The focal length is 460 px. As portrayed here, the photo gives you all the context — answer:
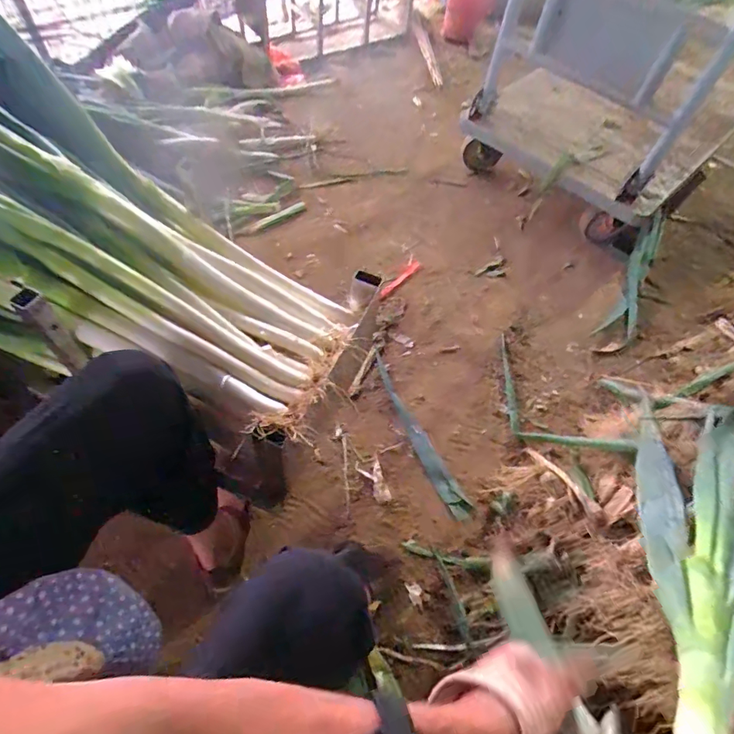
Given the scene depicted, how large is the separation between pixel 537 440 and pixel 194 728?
76.6 cm

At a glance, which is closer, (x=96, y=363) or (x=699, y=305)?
(x=96, y=363)

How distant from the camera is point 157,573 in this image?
2.229ft

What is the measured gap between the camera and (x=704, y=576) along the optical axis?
442 millimetres

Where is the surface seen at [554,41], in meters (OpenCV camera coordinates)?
(0.387, -0.672, 0.964)

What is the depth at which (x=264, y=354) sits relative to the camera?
60.5 centimetres

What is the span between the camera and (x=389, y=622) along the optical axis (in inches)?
28.00

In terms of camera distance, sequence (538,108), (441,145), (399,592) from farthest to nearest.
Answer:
1. (441,145)
2. (538,108)
3. (399,592)

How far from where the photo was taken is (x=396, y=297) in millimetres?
1087

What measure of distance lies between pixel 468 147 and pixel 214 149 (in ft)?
2.353

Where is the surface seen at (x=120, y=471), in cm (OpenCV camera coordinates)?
(-36.2, 15.3, 67.4)

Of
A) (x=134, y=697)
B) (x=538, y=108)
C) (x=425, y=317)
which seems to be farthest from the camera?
(x=538, y=108)

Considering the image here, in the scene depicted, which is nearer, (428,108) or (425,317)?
(425,317)

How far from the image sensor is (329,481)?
83.4cm

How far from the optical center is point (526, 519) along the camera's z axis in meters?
0.786

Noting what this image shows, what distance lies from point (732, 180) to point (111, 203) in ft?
5.425

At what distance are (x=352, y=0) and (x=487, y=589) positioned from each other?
1.977m

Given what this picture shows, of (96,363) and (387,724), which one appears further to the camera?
(96,363)

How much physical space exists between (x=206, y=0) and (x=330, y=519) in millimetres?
1718

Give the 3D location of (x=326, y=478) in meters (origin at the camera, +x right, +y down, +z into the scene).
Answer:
(-0.074, 0.201, 0.835)

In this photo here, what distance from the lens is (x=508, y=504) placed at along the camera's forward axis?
2.677 feet

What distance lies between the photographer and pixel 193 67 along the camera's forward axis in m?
1.340

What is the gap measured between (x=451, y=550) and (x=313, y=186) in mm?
993
